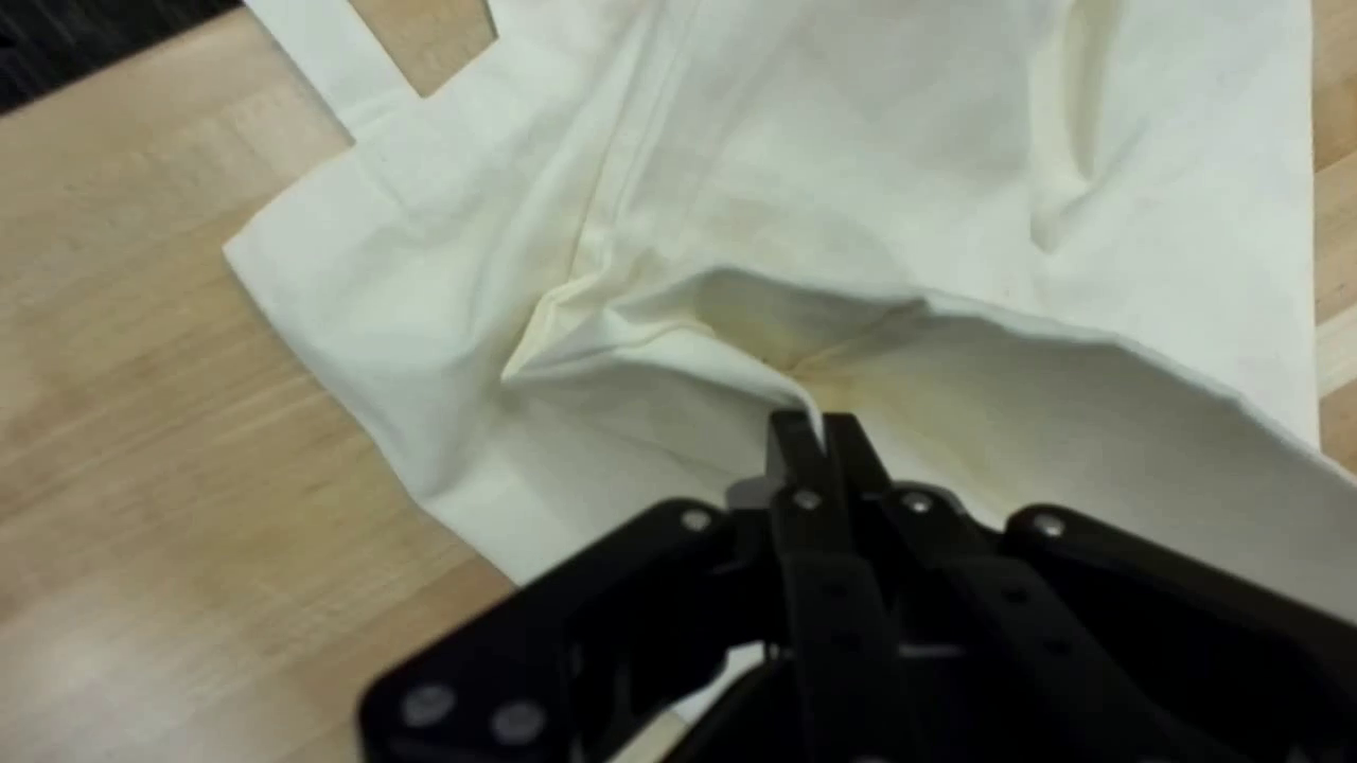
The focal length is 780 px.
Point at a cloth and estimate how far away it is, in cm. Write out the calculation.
Location: (930, 213)
Edge pixels: (261, 308), (1310, 308)
Size in pixels = 1310 - 261 = 1049 px
Real size ≈ 36.2 cm
Distance from the camera = focal length · real size / size in pixels = 780 · 36.2 / 1049 = 26.9 cm
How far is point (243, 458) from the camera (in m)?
0.240
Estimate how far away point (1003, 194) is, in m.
0.265
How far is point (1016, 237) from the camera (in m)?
0.266
